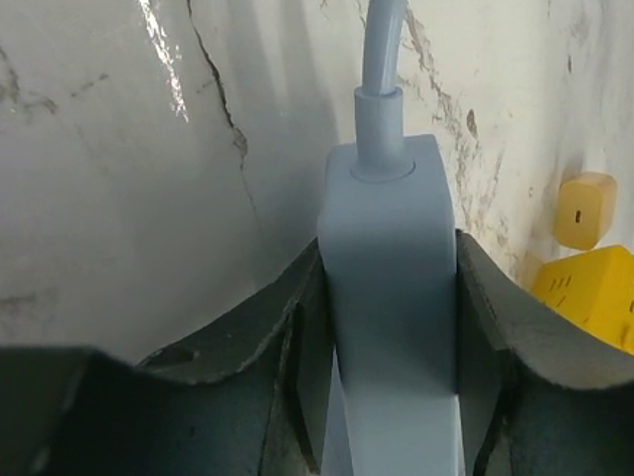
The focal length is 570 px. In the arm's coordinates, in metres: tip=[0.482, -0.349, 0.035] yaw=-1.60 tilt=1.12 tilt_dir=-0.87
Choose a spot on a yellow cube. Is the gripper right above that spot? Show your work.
Yellow cube: at (602, 288)
Going straight down, the gripper lands at: (328, 227)
Error right in the picture ≈ 0.169 m
Error up in the picture ≈ -0.077 m
Picture right, in the arm's axes = (cos(yaw), sin(yaw)) = (cos(-1.60), sin(-1.60)) = (-0.029, -1.000)
Picture up, in the arm's axes = (-sin(yaw), cos(yaw)) = (1.000, -0.029)
Move = error right × picture right + error up × picture up = 0.169 × (-0.029, -1.000) + (-0.077) × (1.000, -0.029) = (-0.082, -0.167) m
Target = tip + move = (0.482, -0.349) + (-0.082, -0.167) = (0.400, -0.516) m
Distance to move = √((-0.082)² + (-0.167)²) = 0.186 m
Lined up (within 0.02 m)? 0.186 ≥ 0.02, so no
